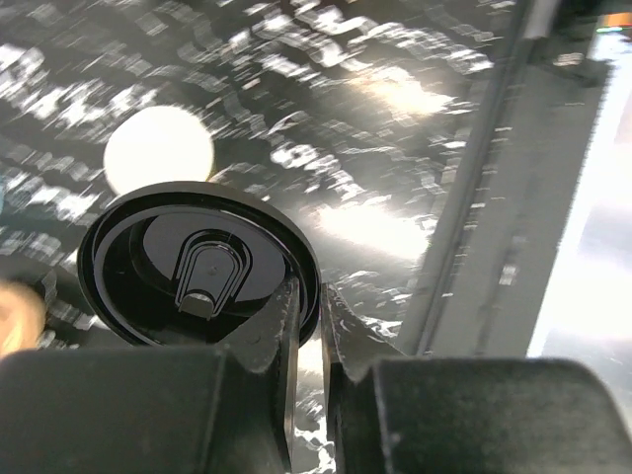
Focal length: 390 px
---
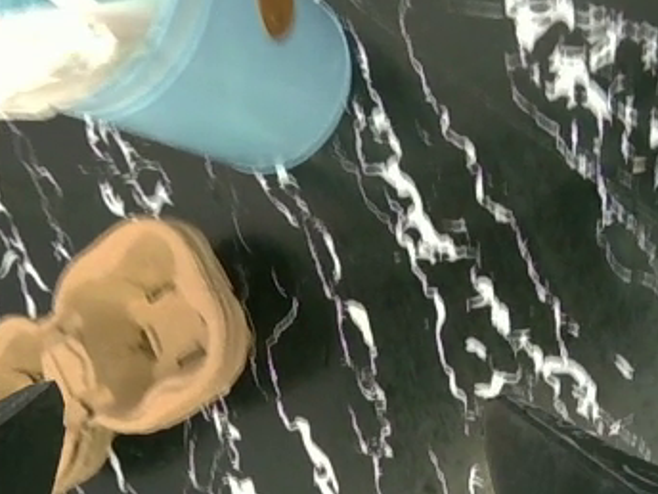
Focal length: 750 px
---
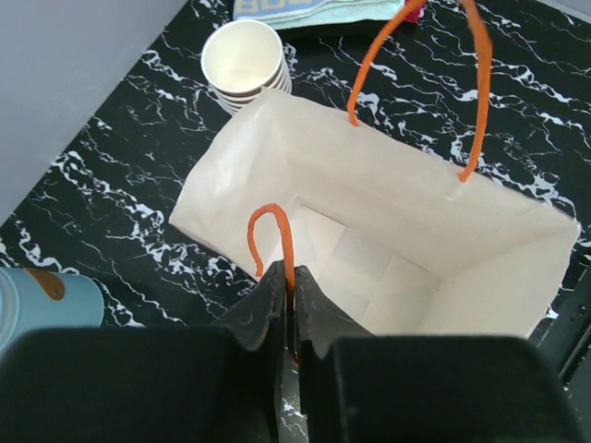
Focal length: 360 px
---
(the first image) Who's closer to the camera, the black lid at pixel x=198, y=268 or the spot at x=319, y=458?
the black lid at pixel x=198, y=268
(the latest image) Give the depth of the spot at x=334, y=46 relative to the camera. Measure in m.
0.540 m
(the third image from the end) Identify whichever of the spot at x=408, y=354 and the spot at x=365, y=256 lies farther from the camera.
the spot at x=365, y=256
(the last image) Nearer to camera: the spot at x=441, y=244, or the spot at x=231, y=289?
the spot at x=441, y=244
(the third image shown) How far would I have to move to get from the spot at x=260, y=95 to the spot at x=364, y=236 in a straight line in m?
0.251 m
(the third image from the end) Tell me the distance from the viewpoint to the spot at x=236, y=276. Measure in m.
0.152 m
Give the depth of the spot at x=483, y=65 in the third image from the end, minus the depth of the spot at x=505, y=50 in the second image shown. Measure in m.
0.084 m
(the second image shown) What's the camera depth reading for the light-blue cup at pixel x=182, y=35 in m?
0.297 m
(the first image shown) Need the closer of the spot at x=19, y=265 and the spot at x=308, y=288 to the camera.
the spot at x=308, y=288
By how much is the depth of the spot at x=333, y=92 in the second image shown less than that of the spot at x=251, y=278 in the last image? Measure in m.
0.071 m
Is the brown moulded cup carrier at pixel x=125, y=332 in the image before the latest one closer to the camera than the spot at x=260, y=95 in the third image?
no
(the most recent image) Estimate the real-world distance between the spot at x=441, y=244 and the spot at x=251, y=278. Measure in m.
0.252 m
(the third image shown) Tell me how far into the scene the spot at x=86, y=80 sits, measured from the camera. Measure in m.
0.531 m
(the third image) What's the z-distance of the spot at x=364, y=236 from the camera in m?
0.452 m
